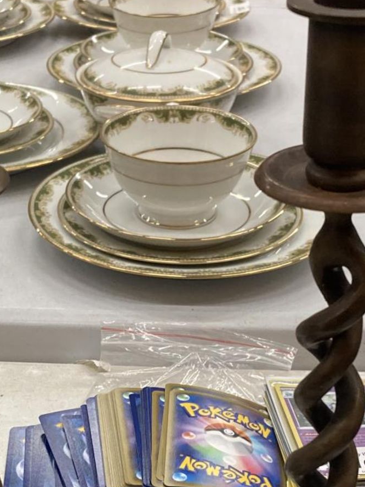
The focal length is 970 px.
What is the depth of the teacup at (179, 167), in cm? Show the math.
Edges: (102, 139), (257, 139)
Actual span ≈ 14.2 cm
Apparent span = 257 − 102 = 155 px
Depth = focal length × actual span / apparent span = 970 × 14.2 / 155 = 88.9 cm
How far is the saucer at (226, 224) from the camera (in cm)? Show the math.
Edges: (66, 193), (281, 212)
Actual span ≈ 20.2 cm
Apparent span = √((281 − 66)² + (212 − 193)²) = 216 px
Depth = focal length × actual span / apparent span = 970 × 20.2 / 216 = 90.7 cm
